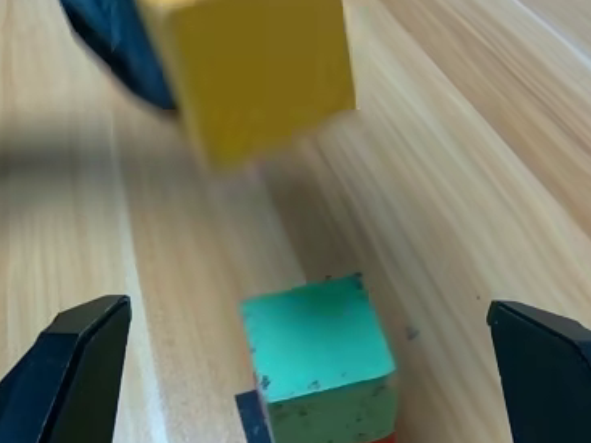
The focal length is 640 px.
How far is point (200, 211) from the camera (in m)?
0.35
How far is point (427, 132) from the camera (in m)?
0.37
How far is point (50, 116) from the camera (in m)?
0.44
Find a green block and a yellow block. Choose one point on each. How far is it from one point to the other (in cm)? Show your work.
Green block: at (321, 355), depth ≈ 19.3 cm
Yellow block: at (242, 15), depth ≈ 12.9 cm
Difference in the image plane ≈ 7.9 cm
Depth difference = 19.3 − 12.9 = 6.4 cm
Distance = √(difference in the image plane² + depth difference²) = √(7.9² + 6.4²) = 10.2 cm
